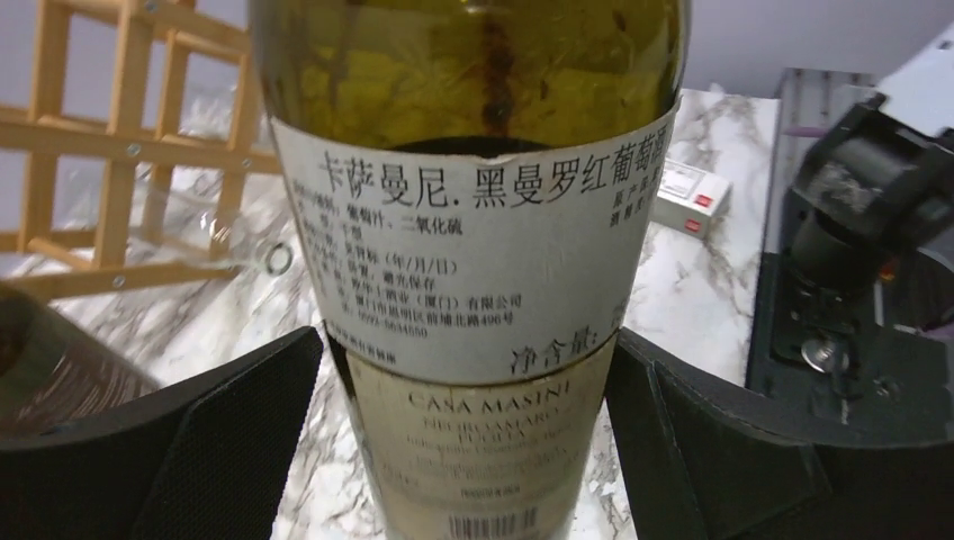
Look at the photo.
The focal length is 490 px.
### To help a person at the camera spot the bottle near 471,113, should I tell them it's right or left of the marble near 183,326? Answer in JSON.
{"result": "right"}

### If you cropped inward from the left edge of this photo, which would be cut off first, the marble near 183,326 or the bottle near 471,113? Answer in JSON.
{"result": "the marble"}

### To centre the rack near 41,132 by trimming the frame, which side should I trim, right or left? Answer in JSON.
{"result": "right"}

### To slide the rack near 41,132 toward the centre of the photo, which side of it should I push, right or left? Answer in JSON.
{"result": "left"}

